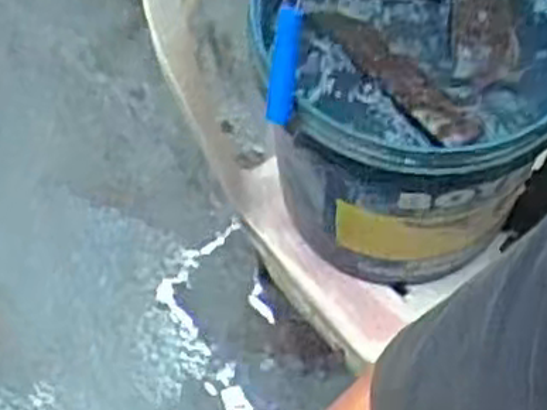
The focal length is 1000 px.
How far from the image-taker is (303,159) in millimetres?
899

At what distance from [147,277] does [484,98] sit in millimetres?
853

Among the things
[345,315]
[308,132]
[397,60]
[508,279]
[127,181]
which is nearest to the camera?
[508,279]

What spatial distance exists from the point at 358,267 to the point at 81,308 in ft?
2.184

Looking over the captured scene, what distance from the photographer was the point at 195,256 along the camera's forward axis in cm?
165.8

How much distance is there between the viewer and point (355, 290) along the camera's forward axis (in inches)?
43.59

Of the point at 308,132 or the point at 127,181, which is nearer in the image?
the point at 308,132

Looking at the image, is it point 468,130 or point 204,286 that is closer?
point 468,130

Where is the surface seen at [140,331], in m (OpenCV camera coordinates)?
(-0.204, 0.195, 1.577)

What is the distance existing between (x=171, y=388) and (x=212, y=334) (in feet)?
0.328

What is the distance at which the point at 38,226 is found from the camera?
1.720 meters

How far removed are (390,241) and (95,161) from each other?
0.900m

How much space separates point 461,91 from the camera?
91.2 centimetres

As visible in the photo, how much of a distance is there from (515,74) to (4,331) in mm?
986

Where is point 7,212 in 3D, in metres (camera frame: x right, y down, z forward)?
(-0.444, 0.013, 1.733)

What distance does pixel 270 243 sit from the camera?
114.3 centimetres

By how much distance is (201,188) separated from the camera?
5.534 feet

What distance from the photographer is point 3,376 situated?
1.565m

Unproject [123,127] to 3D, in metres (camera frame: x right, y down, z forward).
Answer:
(-0.262, -0.136, 1.801)

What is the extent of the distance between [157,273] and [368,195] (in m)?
0.789

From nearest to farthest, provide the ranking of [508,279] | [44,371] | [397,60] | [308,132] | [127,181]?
[508,279]
[308,132]
[397,60]
[44,371]
[127,181]

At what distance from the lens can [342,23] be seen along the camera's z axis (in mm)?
966

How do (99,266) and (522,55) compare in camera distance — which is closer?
(522,55)
